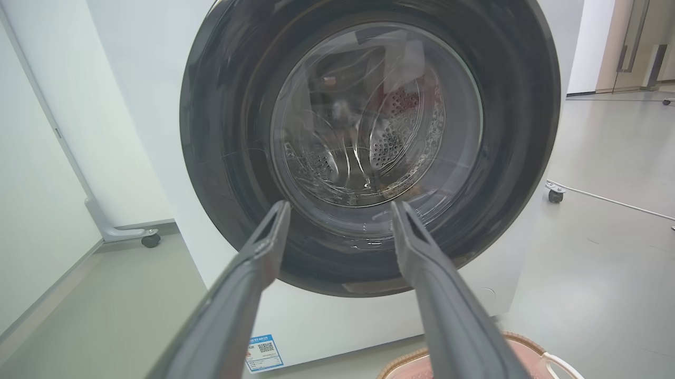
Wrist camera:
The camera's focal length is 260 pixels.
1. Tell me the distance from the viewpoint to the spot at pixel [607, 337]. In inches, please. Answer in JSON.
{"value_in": 22.1}
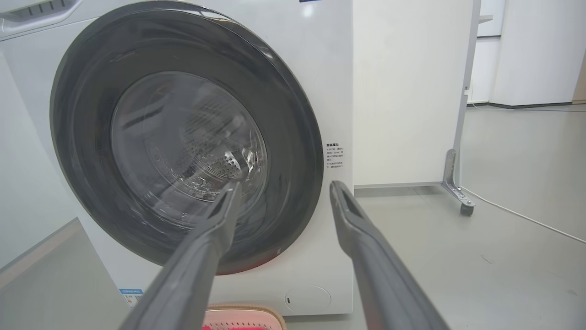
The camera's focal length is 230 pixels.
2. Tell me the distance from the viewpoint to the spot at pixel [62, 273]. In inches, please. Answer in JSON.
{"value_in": 34.2}
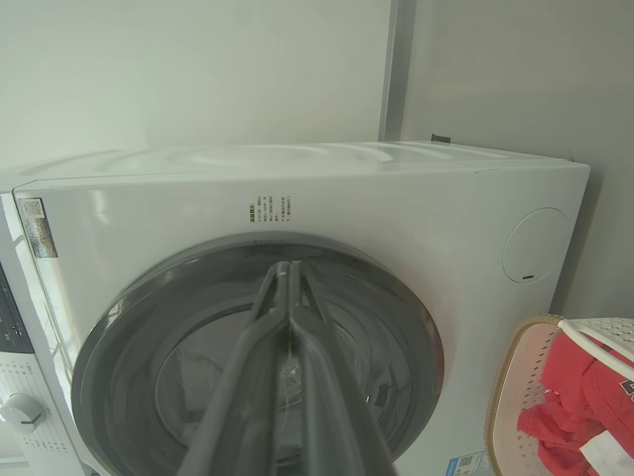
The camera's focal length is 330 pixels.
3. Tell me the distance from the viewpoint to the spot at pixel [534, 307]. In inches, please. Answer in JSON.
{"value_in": 20.0}
